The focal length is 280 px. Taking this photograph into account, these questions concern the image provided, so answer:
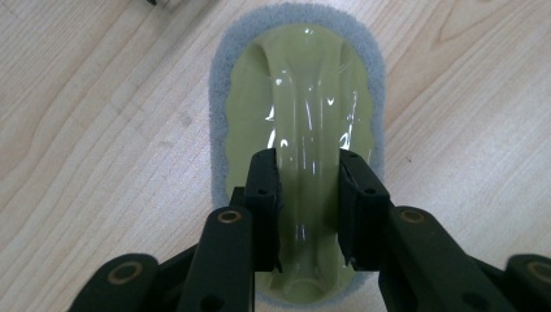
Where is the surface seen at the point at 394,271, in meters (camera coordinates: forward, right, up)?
(0.069, 0.029, -0.028)

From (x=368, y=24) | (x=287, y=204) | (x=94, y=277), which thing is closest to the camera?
(x=94, y=277)

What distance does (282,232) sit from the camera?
90 mm

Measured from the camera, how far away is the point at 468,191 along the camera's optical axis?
145 millimetres

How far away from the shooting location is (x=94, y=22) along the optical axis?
14.3cm

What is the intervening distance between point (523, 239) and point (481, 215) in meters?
0.026

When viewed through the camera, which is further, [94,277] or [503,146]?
[503,146]

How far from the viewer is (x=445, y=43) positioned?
140 mm

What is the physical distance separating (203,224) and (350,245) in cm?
9.2

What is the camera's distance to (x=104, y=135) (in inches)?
5.78

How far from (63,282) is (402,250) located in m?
0.178

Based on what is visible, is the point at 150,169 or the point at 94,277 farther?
the point at 150,169

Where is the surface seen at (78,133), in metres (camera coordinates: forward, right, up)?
(0.147, -0.103, 0.012)

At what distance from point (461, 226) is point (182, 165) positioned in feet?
0.490

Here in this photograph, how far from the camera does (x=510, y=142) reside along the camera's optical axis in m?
0.143

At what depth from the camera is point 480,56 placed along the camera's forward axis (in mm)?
140

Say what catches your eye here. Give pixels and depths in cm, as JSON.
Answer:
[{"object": "pale green scrubber", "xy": [299, 111], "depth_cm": 9.0}]

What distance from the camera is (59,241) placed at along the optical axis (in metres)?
0.152
